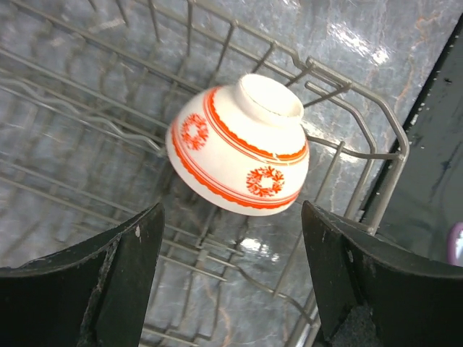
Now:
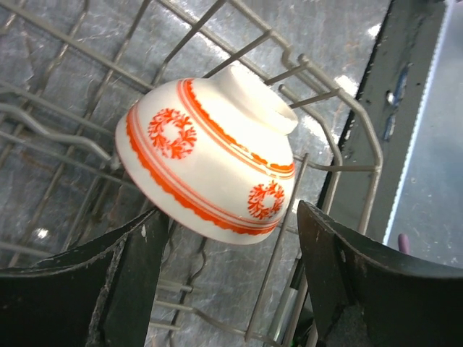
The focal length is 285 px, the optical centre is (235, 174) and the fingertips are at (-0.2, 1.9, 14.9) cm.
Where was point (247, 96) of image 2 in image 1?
[247, 102]
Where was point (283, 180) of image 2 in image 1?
[281, 166]
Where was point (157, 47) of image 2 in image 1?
[211, 58]
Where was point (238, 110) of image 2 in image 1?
[241, 113]
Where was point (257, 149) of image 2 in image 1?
[255, 142]
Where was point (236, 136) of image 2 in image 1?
[237, 132]
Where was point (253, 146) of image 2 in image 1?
[251, 140]
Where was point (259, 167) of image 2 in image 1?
[255, 156]
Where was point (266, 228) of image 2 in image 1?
[270, 204]
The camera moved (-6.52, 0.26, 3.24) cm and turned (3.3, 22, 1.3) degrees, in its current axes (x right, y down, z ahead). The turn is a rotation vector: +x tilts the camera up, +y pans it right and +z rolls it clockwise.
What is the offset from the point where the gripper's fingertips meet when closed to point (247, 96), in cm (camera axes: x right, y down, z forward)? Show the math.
Match in image 1: (247, 102)
Lens distortion: small
With the camera's turn undone = (247, 102) rotated by (-3.3, -22, -1.3) degrees = (133, 117)
Parallax in x = 133 - 247 = -114 px
Pixels from centre = 133 - 235 = -102 px
Depth = (focal length · move right - pixels from centre · move ahead) / parallax = (285 · (-6.52) - (-102) · 3.24) / (-114) = (-1858.2 - (-330.48)) / (-114) = -1527.72 / (-114) = 13.4 cm
Right of the camera = (x - centre x) · depth / focal length = (247 - 235) · 13.4 / 285 = 0.6 cm
Down from the camera = (y - centre y) · depth / focal length = (96 - 174) · 13.4 / 285 = -3.7 cm
From the fingertips = (right, down, depth) - fingertips = (0.6, -3.7, 13.4) - (-0.2, 1.9, 14.9) = (0.8, -5.6, -1.5) cm
Between the fingers? no
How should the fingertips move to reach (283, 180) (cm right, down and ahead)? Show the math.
Match in image 1: (281, 166)
Lens distortion: small
With the camera's turn undone = (281, 166) rotated by (-3.3, -22, -1.3) degrees = (170, 183)
Parallax in x = 170 - 283 = -113 px
Pixels from centre = 170 - 235 = -65 px
Depth = (focal length · move right - pixels from centre · move ahead) / parallax = (285 · (-6.52) - (-65) · 3.24) / (-113) = (-1858.2 - (-210.6)) / (-113) = -1647.6 / (-113) = 14.6 cm
Right of the camera = (x - centre x) · depth / focal length = (283 - 235) · 14.6 / 285 = 2.5 cm
Down from the camera = (y - centre y) · depth / focal length = (180 - 174) · 14.6 / 285 = 0.3 cm
From the fingertips = (right, down, depth) - fingertips = (2.5, 0.3, 14.6) - (-0.2, 1.9, 14.9) = (2.7, -1.6, -0.3) cm
Between the fingers? maybe
